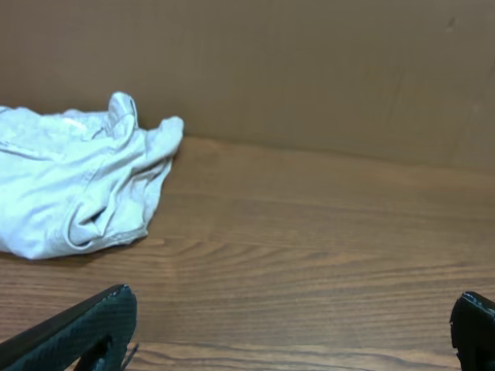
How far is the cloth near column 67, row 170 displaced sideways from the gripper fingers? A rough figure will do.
It's 26 cm to the left.

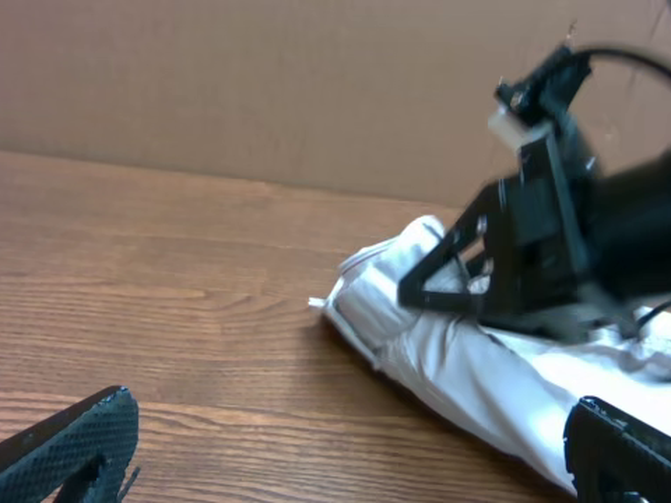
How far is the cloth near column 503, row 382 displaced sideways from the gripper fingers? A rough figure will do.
It's 8 cm to the right.

